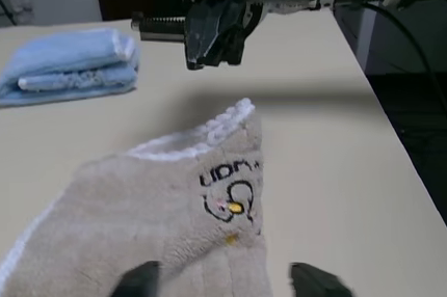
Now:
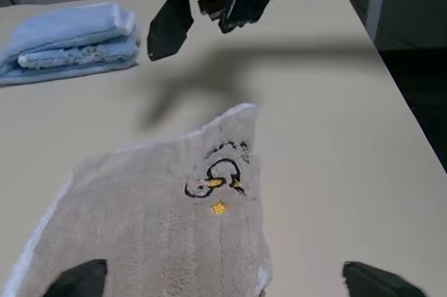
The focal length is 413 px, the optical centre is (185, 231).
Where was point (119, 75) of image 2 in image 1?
[117, 99]
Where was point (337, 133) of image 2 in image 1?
[331, 160]
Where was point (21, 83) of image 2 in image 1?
[20, 105]
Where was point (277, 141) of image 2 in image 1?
[272, 168]
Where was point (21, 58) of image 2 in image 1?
[21, 81]
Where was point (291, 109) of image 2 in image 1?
[286, 136]
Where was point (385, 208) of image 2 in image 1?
[378, 235]
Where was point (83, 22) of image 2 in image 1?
[83, 47]
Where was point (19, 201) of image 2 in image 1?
[17, 225]
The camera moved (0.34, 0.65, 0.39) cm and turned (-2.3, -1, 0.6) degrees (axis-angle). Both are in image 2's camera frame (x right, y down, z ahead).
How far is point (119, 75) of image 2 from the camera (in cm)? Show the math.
In image 1: (117, 99)
Lens distortion: small
Corrected for the turn = (117, 99) rotated by (2.3, 1, -0.6) degrees = (122, 82)
Disparity in y = 82 − 75 = 7 px, too small to triangulate
Depth ≈ 47.0 cm
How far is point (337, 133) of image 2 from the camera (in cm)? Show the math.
In image 1: (331, 160)
Lens distortion: small
Corrected for the turn = (331, 160) rotated by (2.3, 1, -0.6) degrees = (339, 141)
Disparity in y = 141 − 133 = 8 px, too small to triangulate
Depth ≈ 35.5 cm
